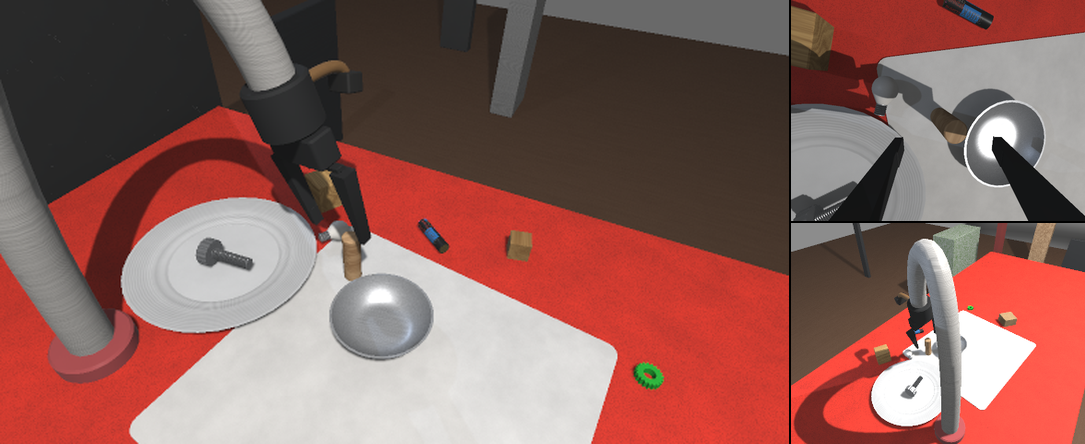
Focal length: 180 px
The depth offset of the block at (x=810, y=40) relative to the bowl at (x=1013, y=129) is -11.9 cm.
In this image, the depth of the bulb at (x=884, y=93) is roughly 19.8 cm.
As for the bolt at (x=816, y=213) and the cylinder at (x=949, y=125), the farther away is the bolt.
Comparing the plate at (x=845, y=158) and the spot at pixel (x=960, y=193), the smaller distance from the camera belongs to the plate at (x=845, y=158).
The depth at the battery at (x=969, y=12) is 21.8 cm.
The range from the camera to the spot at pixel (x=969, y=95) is 25.4 cm.
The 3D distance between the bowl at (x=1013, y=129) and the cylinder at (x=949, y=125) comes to 14.9 cm.
